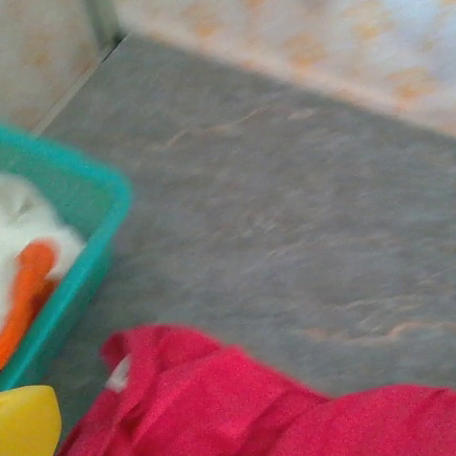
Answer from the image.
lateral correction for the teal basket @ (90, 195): Left.
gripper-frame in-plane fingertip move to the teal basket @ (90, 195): Left 14.6 centimeters and down 4.4 centimeters.
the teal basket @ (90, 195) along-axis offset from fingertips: 26.3 centimeters.
